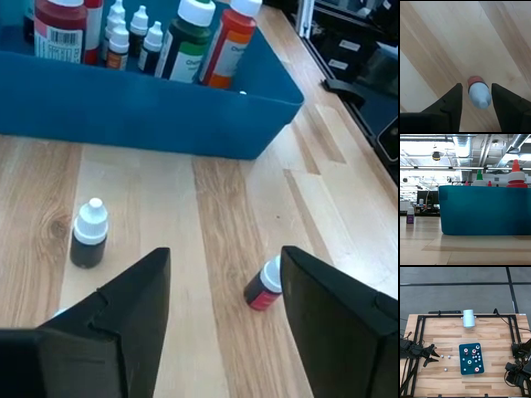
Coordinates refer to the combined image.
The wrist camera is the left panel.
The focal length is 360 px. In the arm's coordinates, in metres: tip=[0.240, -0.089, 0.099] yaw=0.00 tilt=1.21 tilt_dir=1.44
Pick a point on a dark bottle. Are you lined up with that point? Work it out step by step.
Dark bottle: at (88, 233)
Spot straight below the gripper: (147, 392)
Gap right in the image ≈ -0.047 m
Gap up in the image ≈ 0.062 m
Image right, in the arm's axes = (cos(yaw), sin(yaw)) = (cos(0.00), sin(0.00)) = (1.000, 0.000)
Image up, in the arm's axes = (-sin(yaw), cos(yaw)) = (0.000, 1.000)
Move = gap right × image right + gap up × image up = -0.047 × (1.000, 0.000) + 0.062 × (0.000, 1.000) = (-0.047, 0.062) m
Goal = tip + move = (0.240, -0.089) + (-0.047, 0.062) = (0.193, -0.027) m
Distance to move = √((-0.047)² + 0.062²) = 0.078 m
Lined up (within 0.02 m)? 0.078 ≥ 0.02, so no
